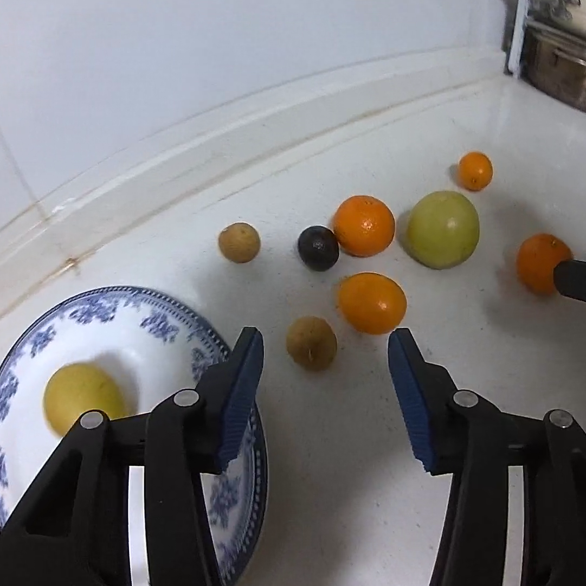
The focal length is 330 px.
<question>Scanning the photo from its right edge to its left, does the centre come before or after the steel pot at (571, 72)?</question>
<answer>after</answer>
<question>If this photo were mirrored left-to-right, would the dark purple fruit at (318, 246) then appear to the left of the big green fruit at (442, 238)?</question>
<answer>no</answer>
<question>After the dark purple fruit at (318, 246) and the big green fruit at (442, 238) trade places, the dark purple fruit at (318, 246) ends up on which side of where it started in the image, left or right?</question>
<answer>right</answer>
